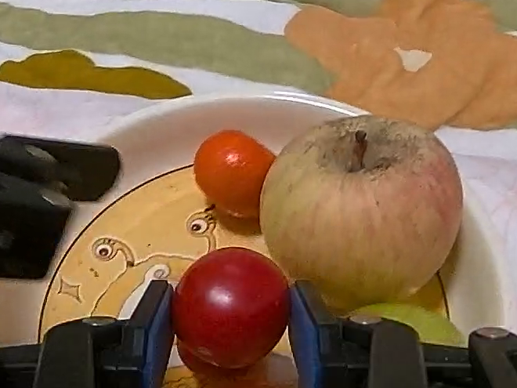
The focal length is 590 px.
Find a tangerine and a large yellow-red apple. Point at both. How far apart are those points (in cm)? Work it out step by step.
Tangerine: pixel (230, 172), depth ≈ 23.0 cm
Large yellow-red apple: pixel (363, 208), depth ≈ 17.9 cm
Gap in the image plane ≈ 4.2 cm
Depth gap = 23.0 - 17.9 = 5.1 cm
Straight-line distance = sqrt(gap in the image plane^2 + depth gap^2) = sqrt(4.2^2 + 5.1^2) = 6.6 cm
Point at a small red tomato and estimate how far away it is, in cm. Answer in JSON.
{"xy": [230, 302], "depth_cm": 13.0}
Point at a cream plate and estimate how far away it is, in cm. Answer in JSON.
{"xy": [132, 133], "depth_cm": 25.7}
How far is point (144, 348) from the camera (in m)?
0.100
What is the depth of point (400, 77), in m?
0.565
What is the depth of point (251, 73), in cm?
58.4
